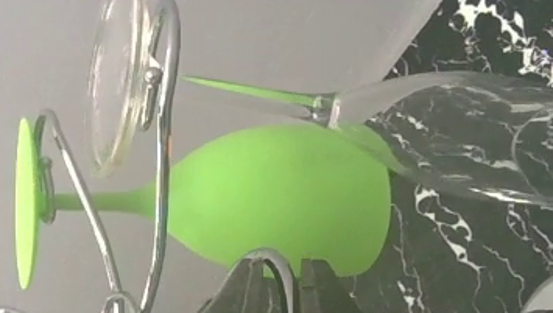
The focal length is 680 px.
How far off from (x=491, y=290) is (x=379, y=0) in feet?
0.87

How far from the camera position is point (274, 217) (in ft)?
1.09

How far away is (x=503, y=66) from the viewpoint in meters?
0.53

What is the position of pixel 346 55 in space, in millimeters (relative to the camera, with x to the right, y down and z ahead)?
(65, -93, 629)

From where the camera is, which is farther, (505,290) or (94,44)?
(94,44)

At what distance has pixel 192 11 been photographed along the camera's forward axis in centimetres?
55.5

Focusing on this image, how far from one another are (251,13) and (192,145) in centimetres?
15.6

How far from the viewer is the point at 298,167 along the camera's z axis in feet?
1.11

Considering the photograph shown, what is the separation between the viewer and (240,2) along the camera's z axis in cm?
56.2

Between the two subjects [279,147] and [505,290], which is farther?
[505,290]

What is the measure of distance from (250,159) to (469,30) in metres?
0.30

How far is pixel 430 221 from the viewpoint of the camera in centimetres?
56.1

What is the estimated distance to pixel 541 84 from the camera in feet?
1.60

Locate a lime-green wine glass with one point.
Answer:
(278, 195)

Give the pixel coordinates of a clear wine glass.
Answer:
(480, 142)

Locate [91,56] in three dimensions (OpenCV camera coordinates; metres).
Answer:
(-0.152, -0.081, 0.561)

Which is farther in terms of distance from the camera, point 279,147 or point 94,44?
point 94,44

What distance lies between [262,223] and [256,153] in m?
0.04

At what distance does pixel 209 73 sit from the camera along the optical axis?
0.61 metres
